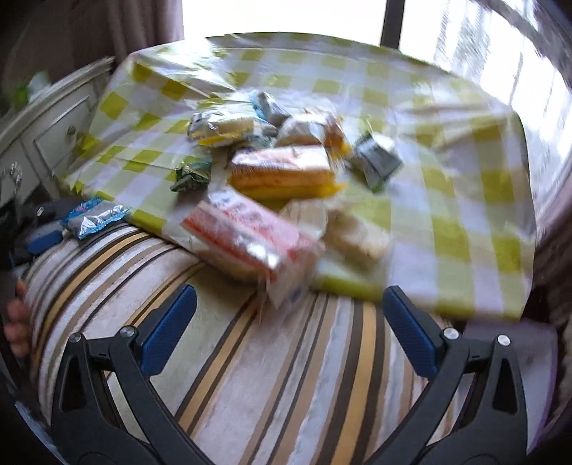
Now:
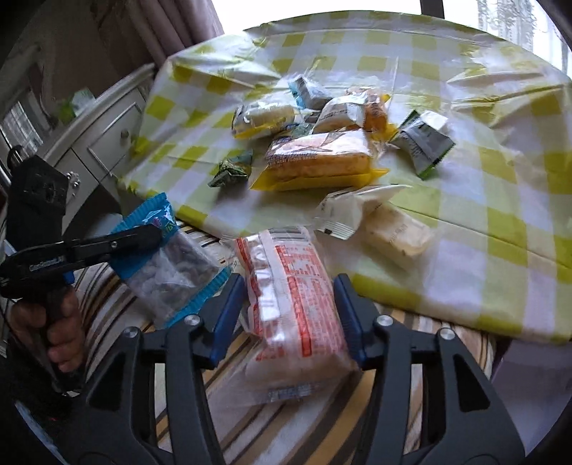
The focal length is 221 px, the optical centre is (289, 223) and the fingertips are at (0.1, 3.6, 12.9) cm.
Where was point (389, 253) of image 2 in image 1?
[355, 256]
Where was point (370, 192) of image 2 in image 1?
[332, 203]
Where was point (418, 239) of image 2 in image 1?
[381, 243]
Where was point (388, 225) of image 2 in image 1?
[353, 232]
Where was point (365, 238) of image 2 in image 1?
[332, 243]
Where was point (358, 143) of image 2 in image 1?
[320, 159]
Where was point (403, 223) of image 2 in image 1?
[366, 230]
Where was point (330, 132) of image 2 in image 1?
[293, 147]
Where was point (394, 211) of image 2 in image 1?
[357, 220]
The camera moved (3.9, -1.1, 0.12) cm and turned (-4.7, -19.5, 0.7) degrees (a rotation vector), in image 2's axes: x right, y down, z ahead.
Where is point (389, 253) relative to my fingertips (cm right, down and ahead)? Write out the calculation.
In image 1: (355, 256)
Lens distortion: too large to triangulate
Depth by eye ≈ 15.3 cm
Right of the camera ≈ 7.5 cm
Down from the camera ≈ 2.3 cm
Offset = (right, down, depth) - fingertips = (7.5, 2.3, 15.3) - (0.1, 3.6, 12.9) = (7.4, -1.3, 2.4) cm
Would the fingertips close on that exact spot? no
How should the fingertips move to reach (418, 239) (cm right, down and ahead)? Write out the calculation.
In image 1: (381, 243)
Lens distortion: too large to triangulate
Depth by eye ≈ 14.2 cm
Right of the camera ≈ 9.5 cm
Down from the camera ≈ 1.2 cm
Offset = (right, down, depth) - fingertips = (9.5, 1.2, 14.2) - (0.1, 3.6, 12.9) = (9.4, -2.4, 1.3) cm
Would the fingertips close on that exact spot? no
